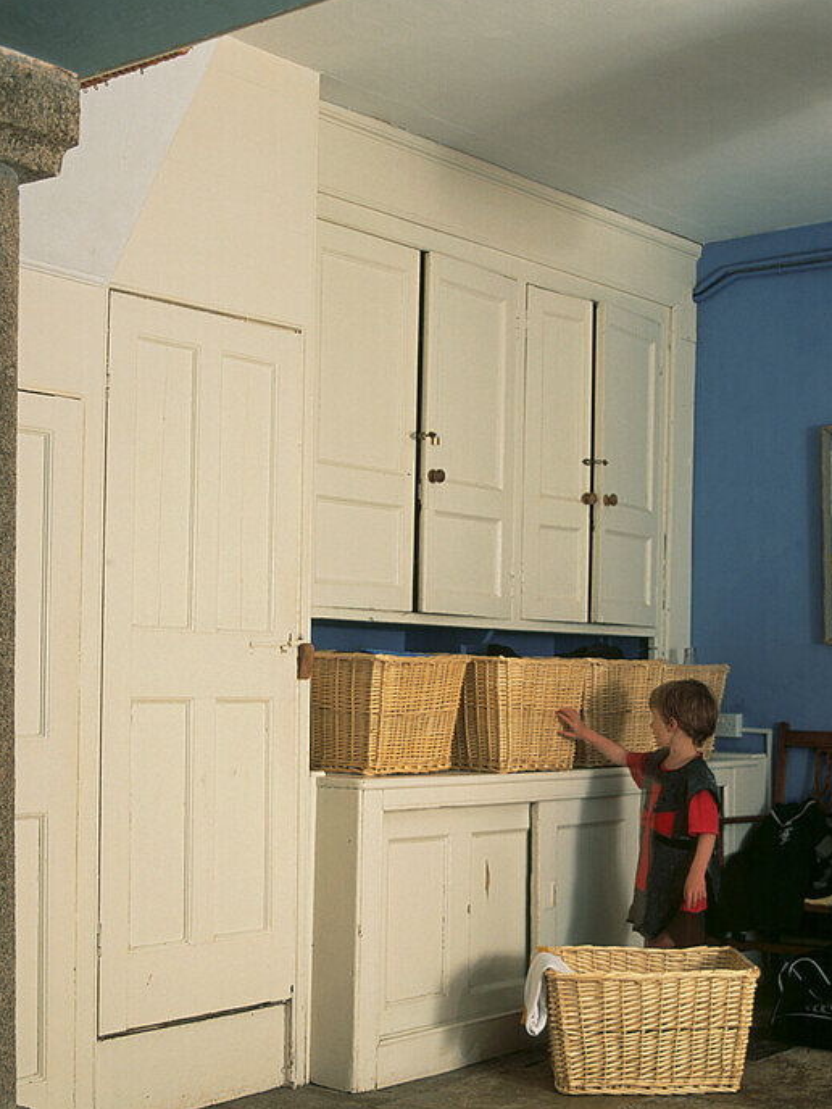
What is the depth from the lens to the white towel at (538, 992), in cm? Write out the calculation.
Edges: (562, 957), (525, 1030)
Physical size across the view ≈ 22.9 cm
Apparent size = √((562 - 525)² + (1030 - 957)²) = 82 px
Focal length ≈ 1640 px
Depth = focal length × physical size / apparent size = 1640 × 22.9 / 82 = 458.0 cm
